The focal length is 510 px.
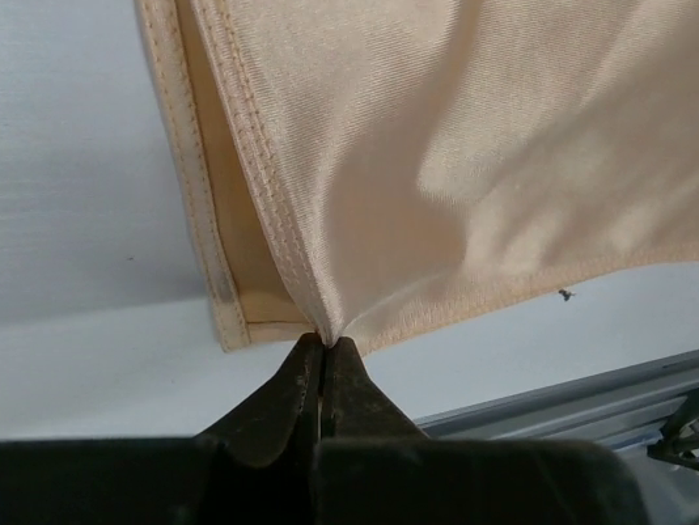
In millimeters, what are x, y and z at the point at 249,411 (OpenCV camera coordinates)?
(-17, 26, 88)

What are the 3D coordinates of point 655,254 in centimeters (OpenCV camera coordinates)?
(12.7, -0.3, 21.2)

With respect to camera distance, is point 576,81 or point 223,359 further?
point 223,359

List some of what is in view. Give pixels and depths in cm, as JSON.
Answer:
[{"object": "napkin", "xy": [515, 139], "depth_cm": 15.5}]

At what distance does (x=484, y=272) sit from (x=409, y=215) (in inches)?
1.78

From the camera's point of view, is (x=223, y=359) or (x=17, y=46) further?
(x=223, y=359)

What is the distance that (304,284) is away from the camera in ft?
0.491

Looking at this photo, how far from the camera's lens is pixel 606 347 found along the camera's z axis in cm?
26.7

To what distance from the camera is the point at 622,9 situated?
142mm

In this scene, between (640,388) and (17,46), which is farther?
(640,388)

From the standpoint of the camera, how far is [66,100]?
0.355 feet

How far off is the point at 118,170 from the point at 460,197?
9.8 cm

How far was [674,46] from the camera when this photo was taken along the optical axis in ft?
0.511

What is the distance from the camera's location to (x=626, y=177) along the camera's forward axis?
18.4cm

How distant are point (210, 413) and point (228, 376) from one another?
2.0 centimetres

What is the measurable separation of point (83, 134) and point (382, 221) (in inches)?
3.25

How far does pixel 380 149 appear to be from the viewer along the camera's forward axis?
141 mm

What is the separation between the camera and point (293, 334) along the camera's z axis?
0.572 ft
